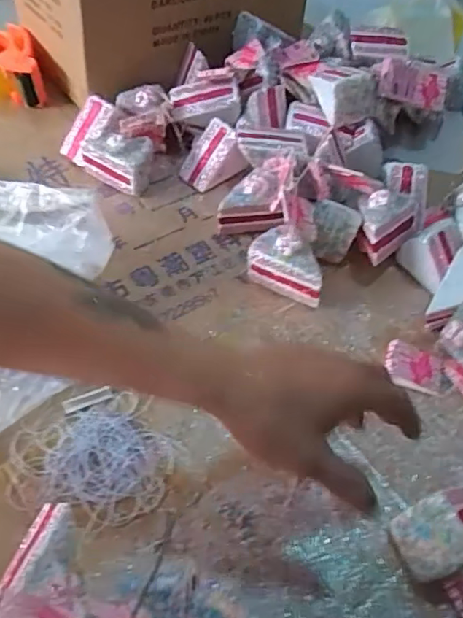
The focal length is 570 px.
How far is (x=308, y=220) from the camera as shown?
2.118 ft

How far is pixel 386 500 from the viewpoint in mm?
496

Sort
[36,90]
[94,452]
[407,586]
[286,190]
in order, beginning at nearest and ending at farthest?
[407,586] < [94,452] < [286,190] < [36,90]

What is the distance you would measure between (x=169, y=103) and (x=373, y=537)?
0.577 m

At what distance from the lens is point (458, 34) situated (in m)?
0.985

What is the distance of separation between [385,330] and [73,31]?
0.568 metres

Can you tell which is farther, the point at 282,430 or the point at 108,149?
the point at 108,149

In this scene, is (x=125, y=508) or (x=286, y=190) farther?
(x=286, y=190)

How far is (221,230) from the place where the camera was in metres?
0.699

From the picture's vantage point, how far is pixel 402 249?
2.165 feet

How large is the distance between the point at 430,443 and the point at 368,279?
213 mm

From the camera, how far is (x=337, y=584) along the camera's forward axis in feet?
1.520

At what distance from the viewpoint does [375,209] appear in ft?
2.113

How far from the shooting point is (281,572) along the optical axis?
46.5 centimetres

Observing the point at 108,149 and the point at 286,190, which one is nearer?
the point at 286,190

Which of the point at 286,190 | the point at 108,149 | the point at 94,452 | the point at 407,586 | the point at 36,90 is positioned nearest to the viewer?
the point at 407,586

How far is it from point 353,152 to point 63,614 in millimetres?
618

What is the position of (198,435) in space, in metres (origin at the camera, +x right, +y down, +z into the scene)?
(-0.030, 0.115, 0.528)

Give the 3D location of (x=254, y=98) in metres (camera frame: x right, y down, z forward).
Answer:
(0.031, -0.275, 0.745)

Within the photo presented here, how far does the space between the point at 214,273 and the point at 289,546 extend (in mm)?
313

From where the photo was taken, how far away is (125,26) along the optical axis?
77.7 centimetres

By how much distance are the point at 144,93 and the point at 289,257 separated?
328 mm

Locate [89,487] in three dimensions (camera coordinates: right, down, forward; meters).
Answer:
(-0.121, 0.151, 0.495)
